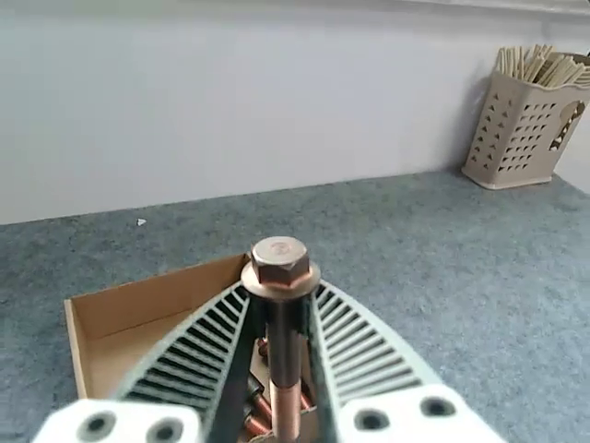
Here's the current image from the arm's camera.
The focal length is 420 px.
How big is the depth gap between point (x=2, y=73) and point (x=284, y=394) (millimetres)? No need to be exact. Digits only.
229
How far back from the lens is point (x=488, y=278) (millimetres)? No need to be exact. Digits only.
461
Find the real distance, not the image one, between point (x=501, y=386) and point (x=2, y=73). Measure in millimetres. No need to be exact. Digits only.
505
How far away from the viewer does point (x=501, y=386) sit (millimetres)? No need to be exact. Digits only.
347
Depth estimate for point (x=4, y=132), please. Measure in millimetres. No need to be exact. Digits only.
392
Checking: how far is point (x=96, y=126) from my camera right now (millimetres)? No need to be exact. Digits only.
423
